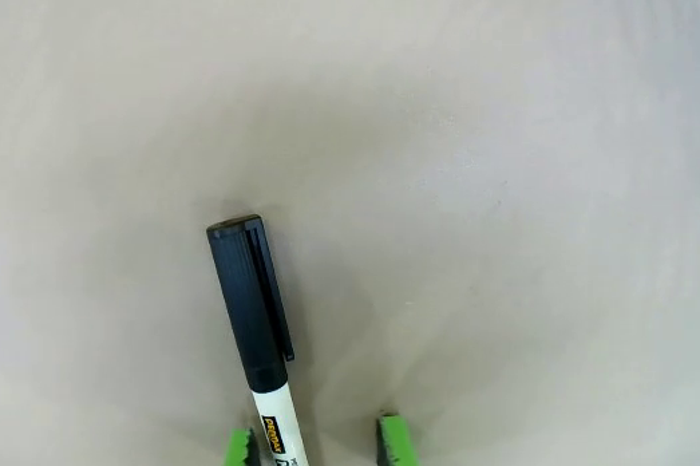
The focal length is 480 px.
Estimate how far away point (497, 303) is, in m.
0.137
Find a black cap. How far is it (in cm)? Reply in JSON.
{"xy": [238, 240], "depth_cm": 12.8}
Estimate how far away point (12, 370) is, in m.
0.164
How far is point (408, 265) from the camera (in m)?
0.136
